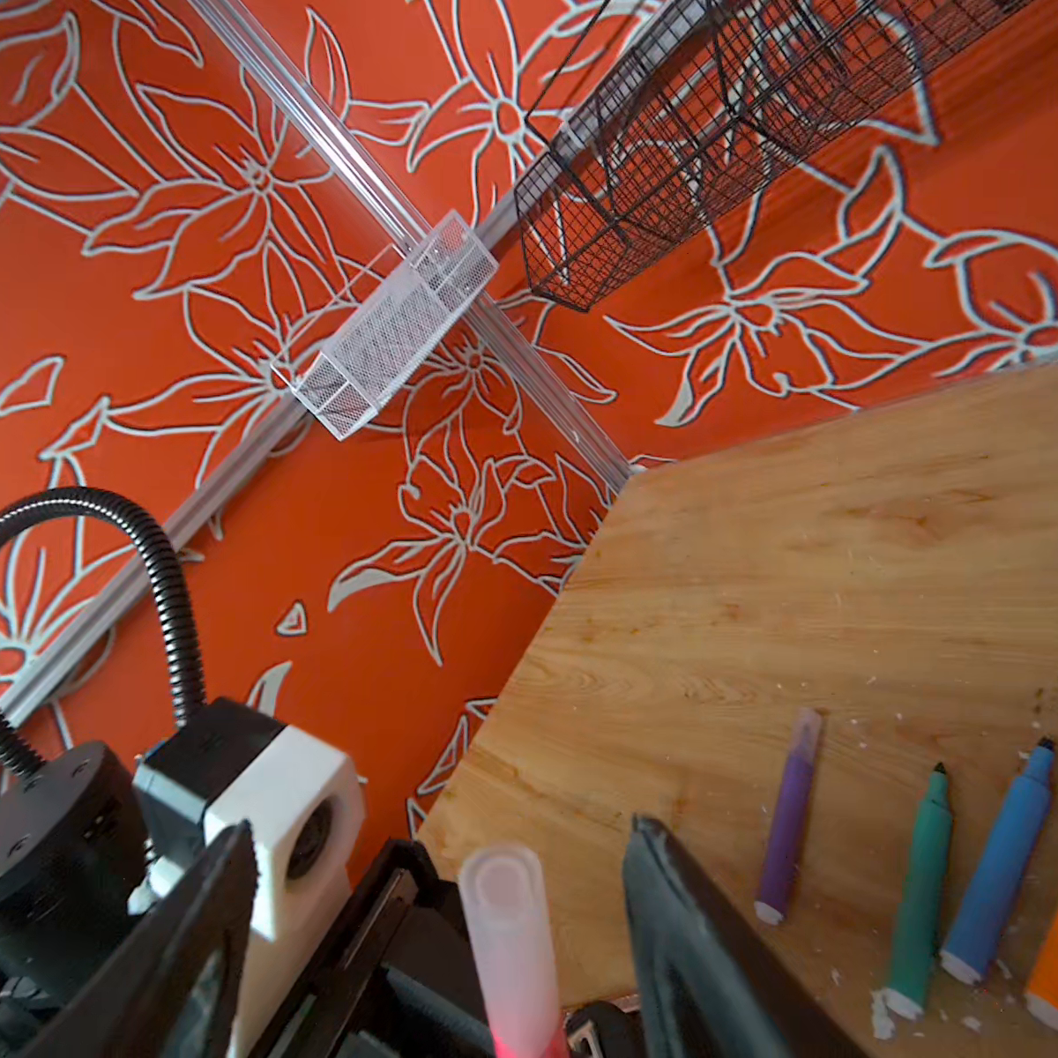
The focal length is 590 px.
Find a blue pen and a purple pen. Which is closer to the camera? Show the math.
Blue pen: pixel (975, 935), depth ~ 27.7 cm
Purple pen: pixel (805, 736), depth ~ 40.6 cm
Comparison: 27.7 < 40.6
Answer: blue pen
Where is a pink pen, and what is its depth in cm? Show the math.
Position in the image: (504, 901)
Endpoints: (474, 961), (553, 948)
Size in the image = sqrt((553 - 474)**2 + (961 - 948)**2) = 80 px
True size ~ 1.4 cm
Distance = focal length * true size / size in the image = 590 * 1.4 / 80 = 10.3 cm
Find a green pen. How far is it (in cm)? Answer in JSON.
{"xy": [934, 824], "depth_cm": 31.7}
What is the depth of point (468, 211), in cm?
76.8
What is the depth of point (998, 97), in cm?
41.8
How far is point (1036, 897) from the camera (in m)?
0.279
